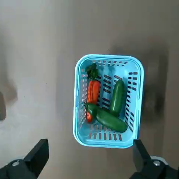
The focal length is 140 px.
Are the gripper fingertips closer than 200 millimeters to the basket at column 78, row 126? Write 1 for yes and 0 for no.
0

